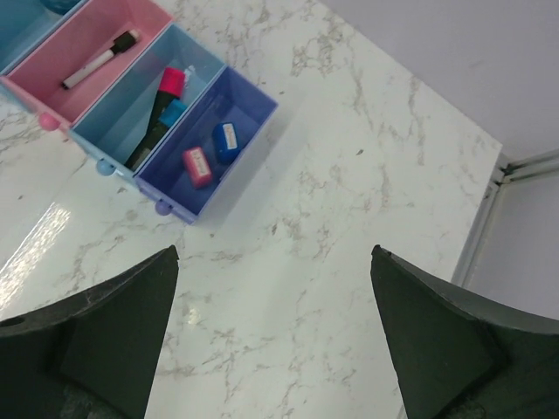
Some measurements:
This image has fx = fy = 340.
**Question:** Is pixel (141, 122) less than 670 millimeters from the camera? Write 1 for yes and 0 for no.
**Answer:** 1

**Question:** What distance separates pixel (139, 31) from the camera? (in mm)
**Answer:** 428 millimeters

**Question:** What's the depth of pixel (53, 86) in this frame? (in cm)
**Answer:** 37.8 centimeters

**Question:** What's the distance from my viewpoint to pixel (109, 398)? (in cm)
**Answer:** 8.9 centimeters

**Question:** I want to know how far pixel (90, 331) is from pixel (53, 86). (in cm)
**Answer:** 39.9 centimeters

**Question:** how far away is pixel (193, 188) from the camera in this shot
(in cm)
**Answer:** 41.9 centimeters

